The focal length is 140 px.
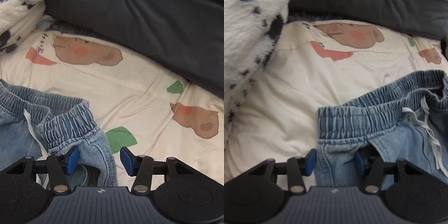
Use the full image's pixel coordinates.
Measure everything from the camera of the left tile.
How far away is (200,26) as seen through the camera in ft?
0.665

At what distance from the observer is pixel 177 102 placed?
0.971 feet

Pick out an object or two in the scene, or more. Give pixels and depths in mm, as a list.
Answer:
- dark grey duvet (176,38): 256 mm
- jeans (2,124): 231 mm

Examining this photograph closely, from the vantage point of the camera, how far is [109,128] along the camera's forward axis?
26.8cm

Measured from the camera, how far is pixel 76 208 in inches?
1.76

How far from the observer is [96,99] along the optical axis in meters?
0.286

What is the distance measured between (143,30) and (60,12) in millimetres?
233

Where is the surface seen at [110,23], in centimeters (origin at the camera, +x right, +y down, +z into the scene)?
(-0.1, -22.5, 29.4)

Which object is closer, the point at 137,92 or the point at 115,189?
the point at 115,189

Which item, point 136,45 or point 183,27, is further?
point 136,45

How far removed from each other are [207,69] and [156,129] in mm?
201

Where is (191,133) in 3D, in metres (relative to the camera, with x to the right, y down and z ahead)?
(0.179, 0.047, 0.265)

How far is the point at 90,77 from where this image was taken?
0.303 metres

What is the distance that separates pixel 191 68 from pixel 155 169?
0.300 meters

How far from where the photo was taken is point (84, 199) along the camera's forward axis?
0.050m

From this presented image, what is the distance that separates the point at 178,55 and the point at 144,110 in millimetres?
167

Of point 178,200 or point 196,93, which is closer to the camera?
point 178,200

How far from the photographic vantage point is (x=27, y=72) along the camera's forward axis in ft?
0.957
